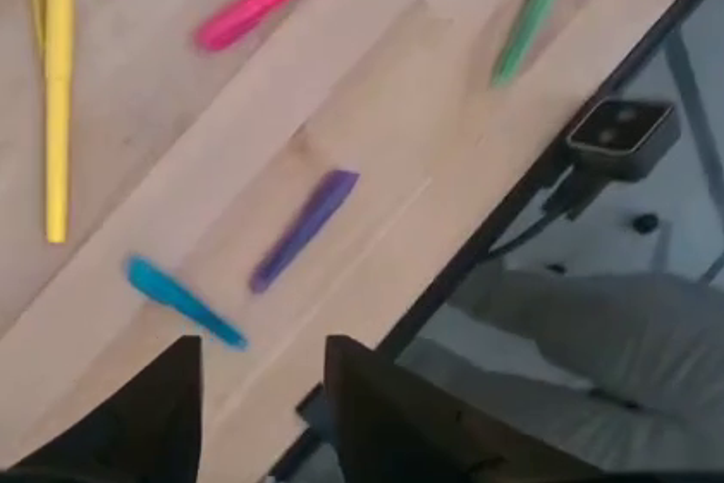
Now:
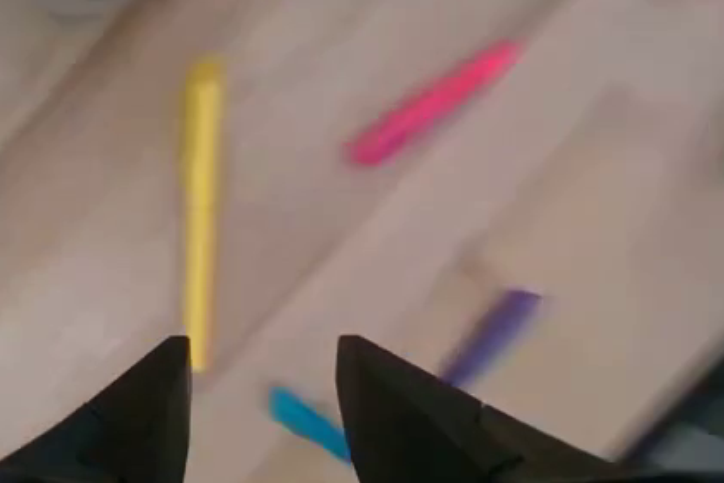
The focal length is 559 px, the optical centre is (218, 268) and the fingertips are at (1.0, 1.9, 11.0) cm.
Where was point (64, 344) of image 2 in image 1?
out of view
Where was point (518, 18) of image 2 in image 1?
out of view
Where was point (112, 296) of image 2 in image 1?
out of view
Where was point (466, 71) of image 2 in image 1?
out of view
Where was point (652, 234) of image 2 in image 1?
[440, 129]
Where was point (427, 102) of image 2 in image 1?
out of view
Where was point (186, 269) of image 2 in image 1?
[44, 141]
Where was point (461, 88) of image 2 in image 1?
out of view
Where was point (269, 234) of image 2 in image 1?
[123, 112]
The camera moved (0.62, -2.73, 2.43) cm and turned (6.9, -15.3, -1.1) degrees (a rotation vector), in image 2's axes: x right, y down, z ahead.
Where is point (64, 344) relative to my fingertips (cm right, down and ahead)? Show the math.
Match in image 1: out of view, so can't triangulate
Depth ≈ 25.2 cm
Right of the camera = (x − centre x) × depth / focal length = (64 − 218) × 25.2 / 559 = -6.9 cm
Down from the camera = (y − centre y) × depth / focal length = (344 − 268) × 25.2 / 559 = 3.4 cm
Offset = (right, down, depth) − fingertips = (-6.9, 3.4, 25.2) − (1.0, 1.9, 11.0) = (-7.9, 1.5, 14.2) cm
If I closed now, would that point be between the fingertips? no
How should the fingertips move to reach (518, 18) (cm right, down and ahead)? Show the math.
Match in image 1: out of view, so can't triangulate
Depth ≈ 24.6 cm
Right of the camera ≈ 13.4 cm
Down from the camera ≈ -11.2 cm
Offset = (right, down, depth) − fingertips = (13.4, -11.2, 24.6) − (1.0, 1.9, 11.0) = (12.4, -13.1, 13.6) cm
If I closed now, would that point be between the fingertips? no
